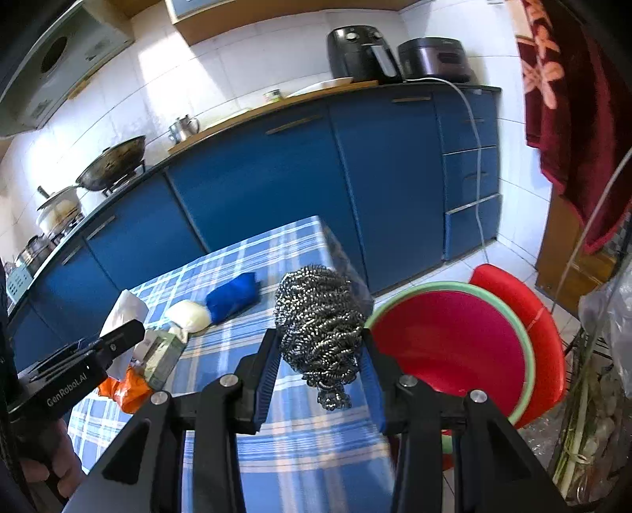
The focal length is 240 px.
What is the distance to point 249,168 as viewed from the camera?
579mm

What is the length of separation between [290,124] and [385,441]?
0.655 meters

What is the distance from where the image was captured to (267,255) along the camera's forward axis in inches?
16.23

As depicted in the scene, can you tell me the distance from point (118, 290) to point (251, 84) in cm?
100.4

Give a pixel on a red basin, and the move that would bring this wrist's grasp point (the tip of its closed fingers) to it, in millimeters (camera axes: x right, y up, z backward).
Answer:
[454, 339], offset (236, -77, -230)

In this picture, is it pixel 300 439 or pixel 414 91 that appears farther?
pixel 414 91

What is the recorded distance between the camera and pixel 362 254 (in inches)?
33.13

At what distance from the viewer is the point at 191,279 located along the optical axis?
1.430 ft

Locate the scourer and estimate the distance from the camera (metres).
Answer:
(320, 323), 0.100 metres

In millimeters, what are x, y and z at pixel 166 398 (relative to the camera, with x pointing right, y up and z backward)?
(-50, -42, -62)

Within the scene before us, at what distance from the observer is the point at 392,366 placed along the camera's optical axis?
0.084m

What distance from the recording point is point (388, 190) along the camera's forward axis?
725 mm

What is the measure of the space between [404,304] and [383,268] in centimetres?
58.3

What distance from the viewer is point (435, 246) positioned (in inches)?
36.48

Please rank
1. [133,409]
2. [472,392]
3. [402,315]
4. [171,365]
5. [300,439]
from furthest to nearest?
[402,315] > [171,365] > [133,409] > [300,439] > [472,392]

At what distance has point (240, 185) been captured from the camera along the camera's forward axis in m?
0.598

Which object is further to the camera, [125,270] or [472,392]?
[125,270]

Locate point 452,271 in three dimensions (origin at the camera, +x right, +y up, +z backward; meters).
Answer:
(0.613, 0.011, -0.976)

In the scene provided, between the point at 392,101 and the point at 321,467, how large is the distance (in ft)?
2.668
